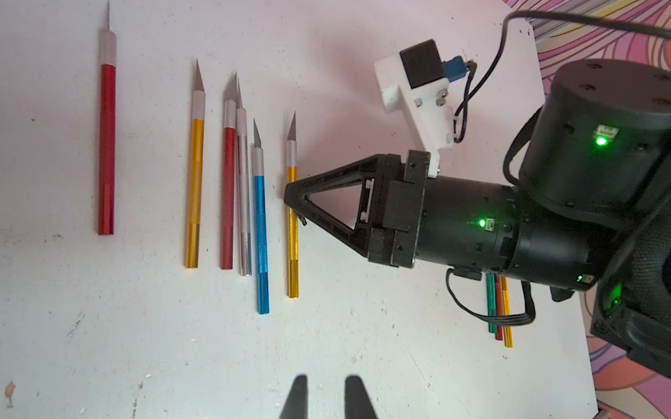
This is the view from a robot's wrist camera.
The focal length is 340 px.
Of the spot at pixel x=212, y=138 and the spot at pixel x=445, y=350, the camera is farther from the spot at pixel x=445, y=350.
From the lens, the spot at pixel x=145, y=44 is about 21.6 centimeters away.
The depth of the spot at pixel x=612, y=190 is 17.0 centimeters.
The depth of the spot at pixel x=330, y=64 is 32.1 centimeters.
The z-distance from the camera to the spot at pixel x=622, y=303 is 18.4 centimeters.
